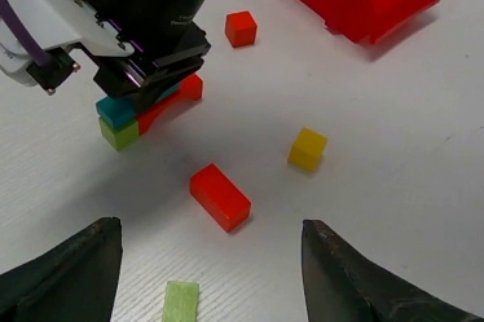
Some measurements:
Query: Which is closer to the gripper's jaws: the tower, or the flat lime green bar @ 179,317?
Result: Pretty sure it's the flat lime green bar.
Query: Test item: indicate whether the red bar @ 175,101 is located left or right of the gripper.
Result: Looks like left.
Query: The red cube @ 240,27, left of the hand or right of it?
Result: Right, judging by the image.
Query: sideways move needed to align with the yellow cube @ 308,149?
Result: I'd say 75 mm to the right.
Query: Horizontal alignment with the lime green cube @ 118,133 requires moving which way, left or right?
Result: I'm going with left.
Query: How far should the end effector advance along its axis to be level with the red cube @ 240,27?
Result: Looks like 360 mm.
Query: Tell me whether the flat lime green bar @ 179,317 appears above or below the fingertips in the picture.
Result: In the picture, the flat lime green bar @ 179,317 is below the fingertips.
